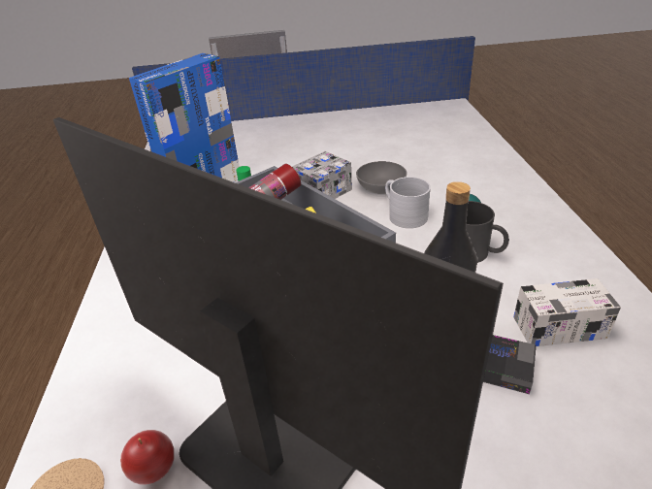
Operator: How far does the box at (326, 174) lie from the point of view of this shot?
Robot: 1156mm.
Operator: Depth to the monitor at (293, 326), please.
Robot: 468mm.
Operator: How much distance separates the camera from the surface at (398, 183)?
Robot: 1118mm.
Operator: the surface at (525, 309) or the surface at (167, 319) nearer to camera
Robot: The surface at (167, 319).
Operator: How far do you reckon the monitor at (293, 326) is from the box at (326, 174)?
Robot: 730mm.
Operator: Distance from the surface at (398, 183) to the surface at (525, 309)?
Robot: 424mm.
